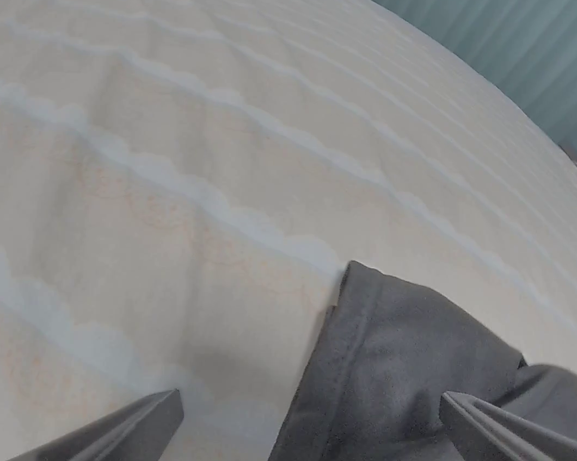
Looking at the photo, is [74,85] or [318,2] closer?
[74,85]

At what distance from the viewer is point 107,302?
8.8cm

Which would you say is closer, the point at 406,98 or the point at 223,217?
the point at 223,217

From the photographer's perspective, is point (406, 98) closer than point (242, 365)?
No

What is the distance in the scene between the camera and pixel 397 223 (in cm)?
16.4

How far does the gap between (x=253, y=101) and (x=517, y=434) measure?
0.687 feet

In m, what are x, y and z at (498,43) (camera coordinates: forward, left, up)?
(1.014, -0.977, 0.931)

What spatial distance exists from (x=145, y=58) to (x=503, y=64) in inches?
63.83

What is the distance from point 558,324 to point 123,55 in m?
0.421

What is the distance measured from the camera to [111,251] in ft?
0.323

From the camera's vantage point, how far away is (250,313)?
10.5 cm

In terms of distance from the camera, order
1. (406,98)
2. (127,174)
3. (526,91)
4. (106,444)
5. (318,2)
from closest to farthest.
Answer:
1. (106,444)
2. (127,174)
3. (406,98)
4. (318,2)
5. (526,91)

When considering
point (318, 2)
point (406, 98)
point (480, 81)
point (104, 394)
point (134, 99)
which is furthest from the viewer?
point (480, 81)

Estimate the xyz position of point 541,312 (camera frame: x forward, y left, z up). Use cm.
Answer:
(17.9, -21.5, -6.5)

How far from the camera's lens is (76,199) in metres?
0.104

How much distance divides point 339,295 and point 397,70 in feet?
1.216

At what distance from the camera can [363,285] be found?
4.72 inches

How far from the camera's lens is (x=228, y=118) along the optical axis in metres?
0.164

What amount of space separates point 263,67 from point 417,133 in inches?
6.01

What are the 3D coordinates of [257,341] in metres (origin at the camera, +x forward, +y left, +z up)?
(0.100, 0.012, -0.041)

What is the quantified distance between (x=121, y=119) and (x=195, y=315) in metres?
0.112

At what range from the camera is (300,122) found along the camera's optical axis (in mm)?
186

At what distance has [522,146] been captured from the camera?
0.476 m
